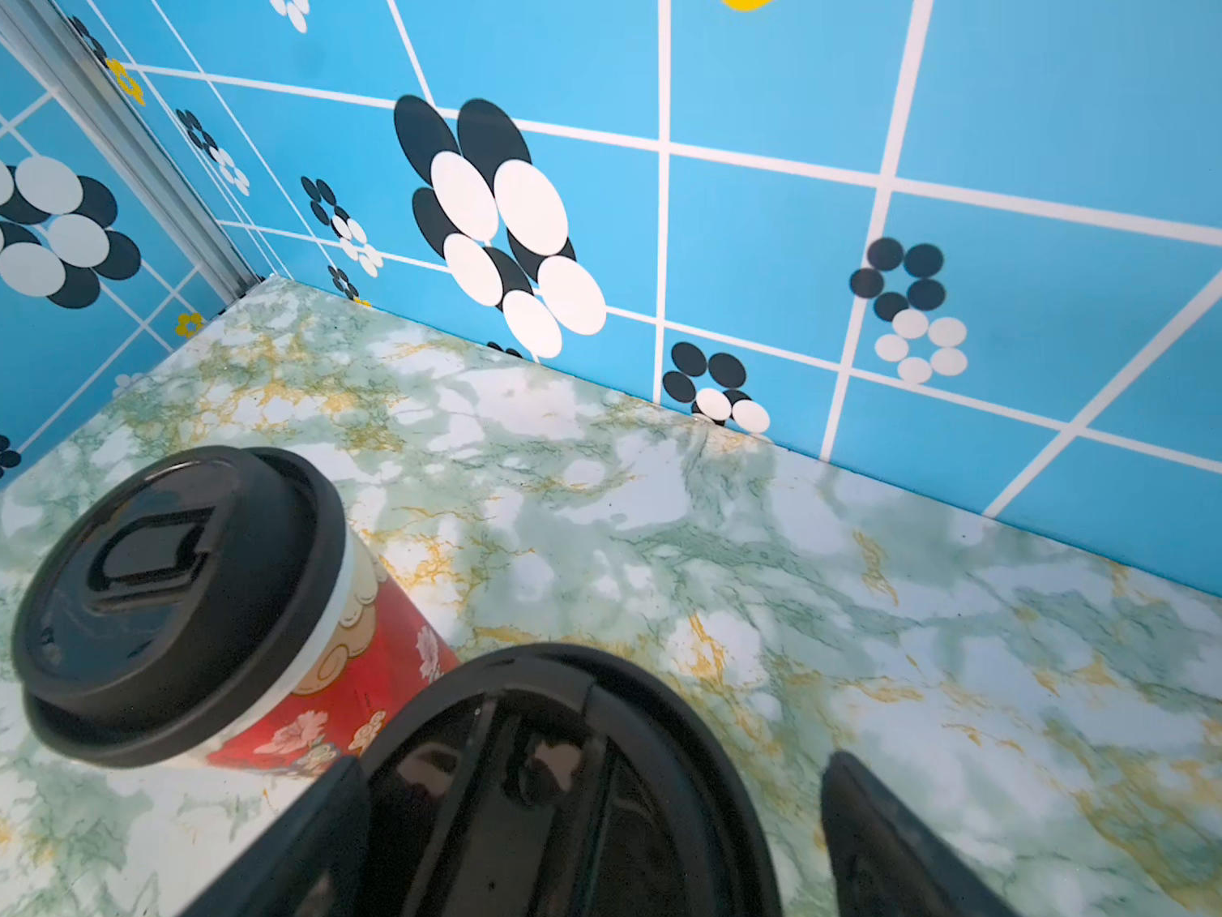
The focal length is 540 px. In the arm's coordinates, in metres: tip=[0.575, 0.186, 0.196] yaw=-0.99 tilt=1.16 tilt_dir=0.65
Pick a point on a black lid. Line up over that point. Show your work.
Black lid: pixel (177, 596)
Spot straight below the gripper: (650, 888)
Offset right in the picture ≈ -0.100 m
Offset up in the picture ≈ 0.041 m
Picture right, in the arm's axes = (cos(yaw), sin(yaw)) = (cos(-0.99), sin(-0.99)) = (0.549, -0.836)
Picture up, in the arm's axes = (-sin(yaw), cos(yaw)) = (0.836, 0.549)
Move = offset right * picture right + offset up * picture up = -0.100 * (0.549, -0.836) + 0.041 * (0.836, 0.549) = (-0.021, 0.106) m
Goal = tip + move = (0.575, 0.186) + (-0.021, 0.106) = (0.554, 0.292) m
Length of the move = sqrt((-0.021)^2 + 0.106^2) = 0.108 m
Lined up to begin with (within 0.02 m)? 0.108 >= 0.02, so no
